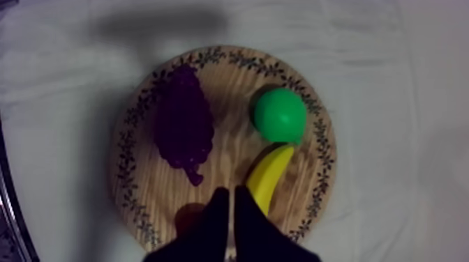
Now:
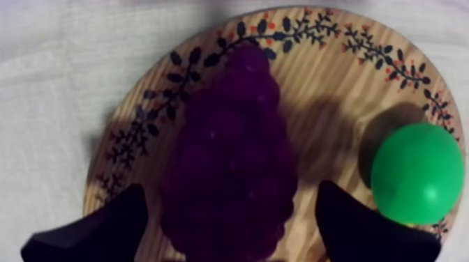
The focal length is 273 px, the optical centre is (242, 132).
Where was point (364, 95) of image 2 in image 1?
[244, 83]
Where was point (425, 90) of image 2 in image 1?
[281, 76]
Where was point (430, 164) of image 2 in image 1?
[277, 103]
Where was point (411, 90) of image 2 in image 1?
[272, 77]
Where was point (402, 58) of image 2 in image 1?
[262, 62]
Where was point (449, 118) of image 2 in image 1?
[304, 88]
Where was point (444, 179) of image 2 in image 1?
[287, 108]
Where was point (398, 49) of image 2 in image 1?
[260, 58]
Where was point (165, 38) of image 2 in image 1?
[148, 67]
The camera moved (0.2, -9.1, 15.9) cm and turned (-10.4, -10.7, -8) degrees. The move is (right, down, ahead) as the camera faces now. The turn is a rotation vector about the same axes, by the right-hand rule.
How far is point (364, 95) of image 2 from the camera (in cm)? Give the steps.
In image 1: (244, 83)
Lens distortion: too large to triangulate
Depth by eye ≈ 14.8 cm
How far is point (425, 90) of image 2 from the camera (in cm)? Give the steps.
In image 1: (281, 76)
Lens distortion: too large to triangulate
Depth by eye ≈ 15.0 cm
